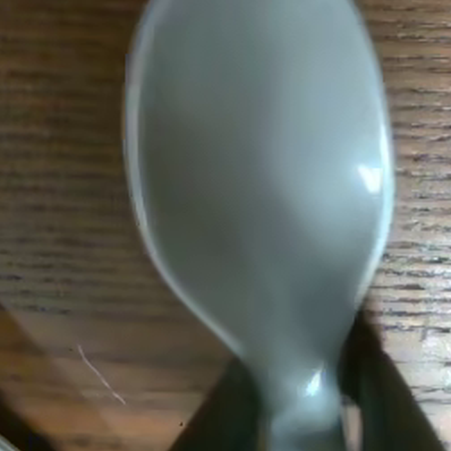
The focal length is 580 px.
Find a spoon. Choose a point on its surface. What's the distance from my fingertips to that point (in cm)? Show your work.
Where the fingertips would meet: pixel (290, 386), depth ~ 9.5 cm
Spoon: pixel (258, 138), depth ~ 7.7 cm
Forward = object depth - fingertip depth = 7.7 - 9.5 = -1.8 cm
Right of the fingertips ~ -0.4 cm
Down from the fingertips ~ -3.9 cm
Distance = sqrt(forward**2 + right**2 + down**2) = sqrt((-1.8)**2 + (-0.4)**2 + (-3.9)**2) = 4.3 cm
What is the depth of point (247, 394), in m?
0.080
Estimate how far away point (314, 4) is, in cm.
7.2
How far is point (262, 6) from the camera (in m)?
0.071
